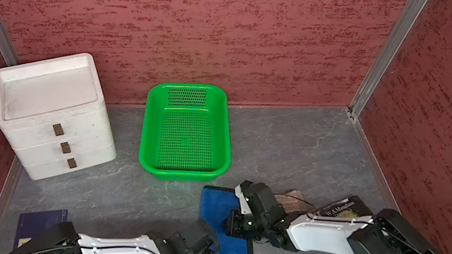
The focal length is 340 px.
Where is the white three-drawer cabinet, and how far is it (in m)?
(53, 111), 0.880 m
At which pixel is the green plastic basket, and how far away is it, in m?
(185, 130), 1.152 m
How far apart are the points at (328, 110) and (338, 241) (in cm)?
77.8
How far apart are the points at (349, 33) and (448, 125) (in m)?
0.38
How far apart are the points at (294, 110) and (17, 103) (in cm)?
91.8
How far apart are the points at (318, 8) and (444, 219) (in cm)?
65.4
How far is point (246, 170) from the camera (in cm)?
106.3
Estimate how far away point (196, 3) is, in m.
0.95
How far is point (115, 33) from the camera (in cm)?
103.3
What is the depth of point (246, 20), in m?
0.99
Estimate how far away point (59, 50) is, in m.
1.09
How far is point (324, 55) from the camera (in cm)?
109.8
